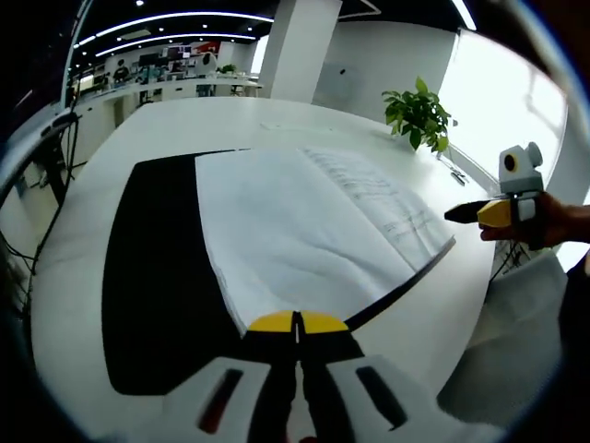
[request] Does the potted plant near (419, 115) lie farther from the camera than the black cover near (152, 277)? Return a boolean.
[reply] True
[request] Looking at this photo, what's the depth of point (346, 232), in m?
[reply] That's 0.212 metres.
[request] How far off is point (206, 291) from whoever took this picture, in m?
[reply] 0.132 metres or so.
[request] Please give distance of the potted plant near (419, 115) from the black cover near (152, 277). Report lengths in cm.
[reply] roughly 101.3 centimetres
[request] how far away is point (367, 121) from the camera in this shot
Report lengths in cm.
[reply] 113.2 centimetres.
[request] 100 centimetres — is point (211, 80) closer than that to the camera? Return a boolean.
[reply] False
